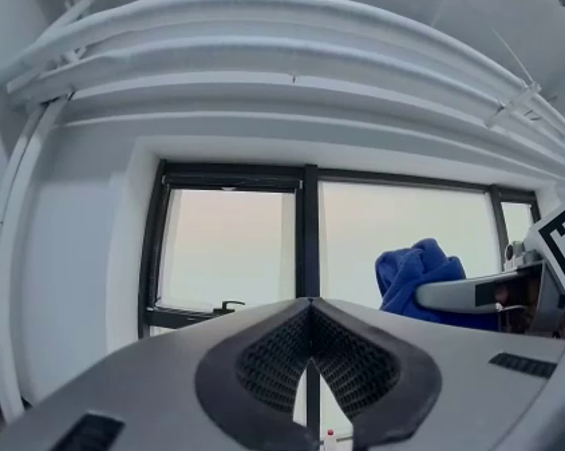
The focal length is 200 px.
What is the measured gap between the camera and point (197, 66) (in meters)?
0.68

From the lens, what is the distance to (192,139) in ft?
3.11

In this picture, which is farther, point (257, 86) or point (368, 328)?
point (257, 86)

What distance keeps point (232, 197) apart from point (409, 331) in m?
1.25

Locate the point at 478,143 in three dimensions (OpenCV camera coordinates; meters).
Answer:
(1.356, -0.540, 0.942)

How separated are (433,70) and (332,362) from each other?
1.15m

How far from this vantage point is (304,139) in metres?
0.92

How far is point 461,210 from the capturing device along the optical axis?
129.0 cm

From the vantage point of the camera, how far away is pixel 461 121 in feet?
2.81

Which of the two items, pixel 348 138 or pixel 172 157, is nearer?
pixel 348 138

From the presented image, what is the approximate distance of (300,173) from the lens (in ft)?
3.93

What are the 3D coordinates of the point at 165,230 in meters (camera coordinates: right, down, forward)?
(-0.706, 0.044, 1.162)

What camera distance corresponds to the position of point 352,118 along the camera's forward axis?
3.113 ft

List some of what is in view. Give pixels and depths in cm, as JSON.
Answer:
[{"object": "cloth", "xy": [417, 277], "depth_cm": 18.3}]

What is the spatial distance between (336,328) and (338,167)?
1226mm

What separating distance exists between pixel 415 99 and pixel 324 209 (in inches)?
32.51

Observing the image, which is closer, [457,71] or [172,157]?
[457,71]

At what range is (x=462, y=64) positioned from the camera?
52.9cm
